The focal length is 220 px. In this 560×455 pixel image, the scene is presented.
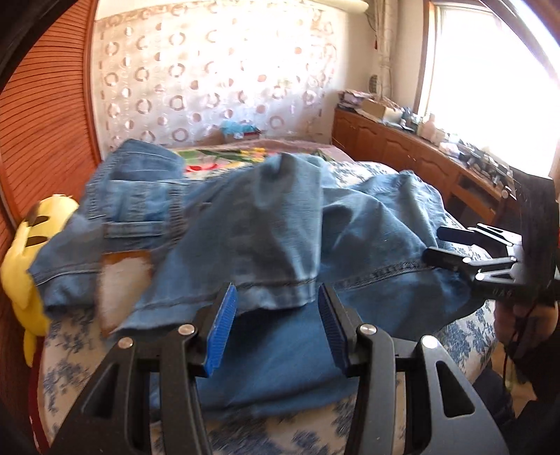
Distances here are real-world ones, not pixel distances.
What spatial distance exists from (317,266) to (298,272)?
0.021 meters

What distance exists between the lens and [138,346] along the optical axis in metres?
0.063

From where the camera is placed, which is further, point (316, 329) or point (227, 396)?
point (316, 329)

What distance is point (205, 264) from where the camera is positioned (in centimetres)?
14.4

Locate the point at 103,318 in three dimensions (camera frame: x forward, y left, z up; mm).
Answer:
(117, 138, -67)

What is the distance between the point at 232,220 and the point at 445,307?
0.198 meters

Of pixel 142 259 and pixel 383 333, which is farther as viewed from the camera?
pixel 142 259

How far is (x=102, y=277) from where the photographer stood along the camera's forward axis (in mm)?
134

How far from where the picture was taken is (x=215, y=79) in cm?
148.7

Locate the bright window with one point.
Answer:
(490, 70)

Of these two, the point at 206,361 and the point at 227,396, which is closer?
the point at 206,361

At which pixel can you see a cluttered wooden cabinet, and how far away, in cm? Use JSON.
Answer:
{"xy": [413, 154], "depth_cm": 126.4}

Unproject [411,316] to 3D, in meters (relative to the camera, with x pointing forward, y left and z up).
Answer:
(0.142, -0.109, -0.068)

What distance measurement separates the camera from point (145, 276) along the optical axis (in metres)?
0.149

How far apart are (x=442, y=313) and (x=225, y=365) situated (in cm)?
18.0

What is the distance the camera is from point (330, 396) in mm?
117

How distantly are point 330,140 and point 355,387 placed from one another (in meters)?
2.439

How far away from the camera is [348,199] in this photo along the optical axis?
210 millimetres

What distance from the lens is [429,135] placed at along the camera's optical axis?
50.33 inches
